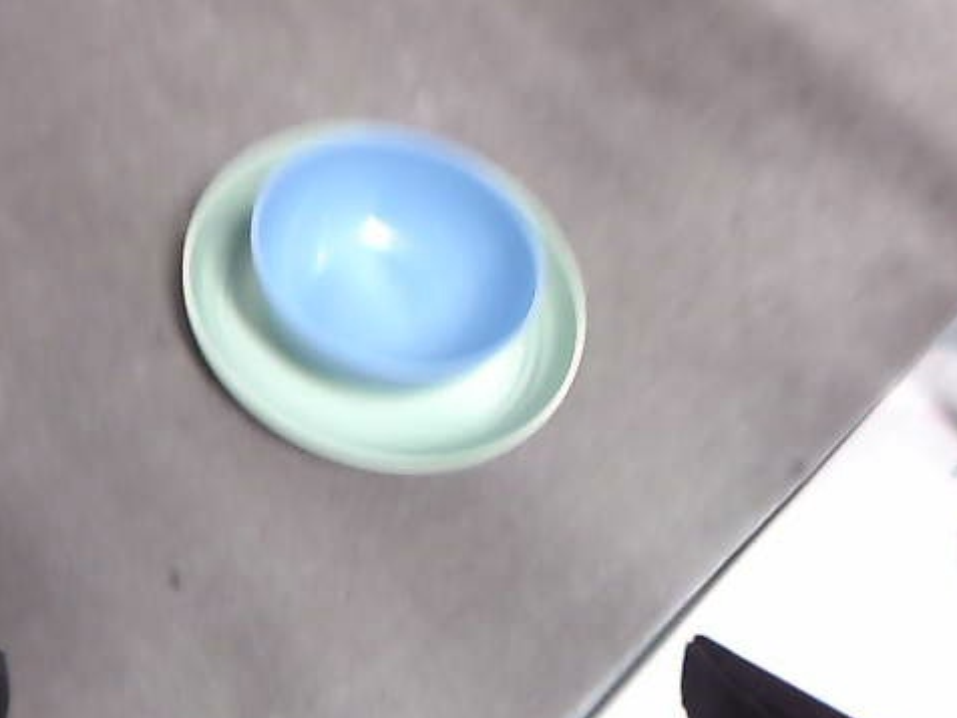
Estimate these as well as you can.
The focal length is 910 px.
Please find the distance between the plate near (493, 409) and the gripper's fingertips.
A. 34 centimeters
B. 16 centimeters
A. 34 centimeters
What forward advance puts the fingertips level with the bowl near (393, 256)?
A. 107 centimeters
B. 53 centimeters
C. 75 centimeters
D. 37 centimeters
D. 37 centimeters
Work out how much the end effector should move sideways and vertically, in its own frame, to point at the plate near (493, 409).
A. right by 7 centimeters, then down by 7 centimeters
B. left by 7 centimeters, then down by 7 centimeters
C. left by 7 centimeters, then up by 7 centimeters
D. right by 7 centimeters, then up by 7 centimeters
A. right by 7 centimeters, then down by 7 centimeters
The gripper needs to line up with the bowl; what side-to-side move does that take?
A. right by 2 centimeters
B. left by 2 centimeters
A. right by 2 centimeters
